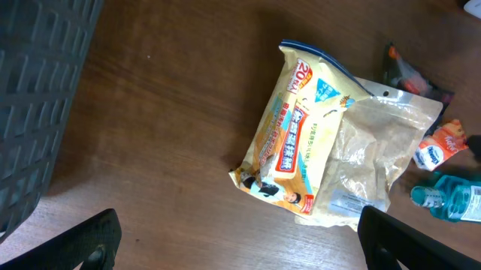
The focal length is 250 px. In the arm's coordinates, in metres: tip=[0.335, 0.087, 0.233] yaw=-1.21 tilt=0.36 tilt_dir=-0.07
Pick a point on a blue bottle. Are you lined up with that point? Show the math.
Blue bottle: pixel (452, 199)
Spot straight below the gripper: (213, 136)
Offset right in the picture ~ 0.345 m
Offset up in the picture ~ -0.088 m
Picture right, in the arm's axes = (cos(yaw), sin(yaw)) = (cos(-1.21), sin(-1.21)) = (0.353, -0.936)
Picture up, in the arm's axes = (-sin(yaw), cos(yaw)) = (0.936, 0.353)
Move = offset right * picture right + offset up * picture up = 0.345 * (0.353, -0.936) + (-0.088) * (0.936, 0.353) = (0.039, -0.354) m
New position = tip + move = (0.335, 0.087) + (0.039, -0.354) = (0.374, -0.267) m
Length of the move = sqrt(0.039**2 + (-0.354)**2) = 0.356 m
Lined up (within 0.02 m)? 0.356 >= 0.02, so no
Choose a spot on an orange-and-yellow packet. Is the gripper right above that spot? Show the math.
Orange-and-yellow packet: pixel (440, 145)
Spot straight below the gripper: (213, 136)
Offset right in the picture ~ 0.322 m
Offset up in the picture ~ -0.010 m
Picture right, in the arm's axes = (cos(yaw), sin(yaw)) = (cos(-1.21), sin(-1.21)) = (0.353, -0.936)
Picture up, in the arm's axes = (-sin(yaw), cos(yaw)) = (0.936, 0.353)
Move = offset right * picture right + offset up * picture up = 0.322 * (0.353, -0.936) + (-0.010) * (0.936, 0.353) = (0.104, -0.305) m
New position = tip + move = (0.335, 0.087) + (0.104, -0.305) = (0.439, -0.218) m
Length of the move = sqrt(0.104**2 + (-0.305)**2) = 0.322 m
Lined up (within 0.02 m)? 0.322 >= 0.02, so no
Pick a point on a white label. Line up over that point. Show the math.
White label: pixel (348, 203)
Spot straight below the gripper: (213, 136)
Offset right in the picture ~ 0.193 m
Offset up in the picture ~ -0.095 m
Picture right, in the arm's axes = (cos(yaw), sin(yaw)) = (cos(-1.21), sin(-1.21)) = (0.353, -0.936)
Picture up, in the arm's axes = (-sin(yaw), cos(yaw)) = (0.936, 0.353)
Move = offset right * picture right + offset up * picture up = 0.193 * (0.353, -0.936) + (-0.095) * (0.936, 0.353) = (-0.021, -0.214) m
New position = tip + move = (0.335, 0.087) + (-0.021, -0.214) = (0.314, -0.127) m
Length of the move = sqrt((-0.021)**2 + (-0.214)**2) = 0.215 m
Lined up before moving (within 0.02 m)? 0.215 >= 0.02, so no
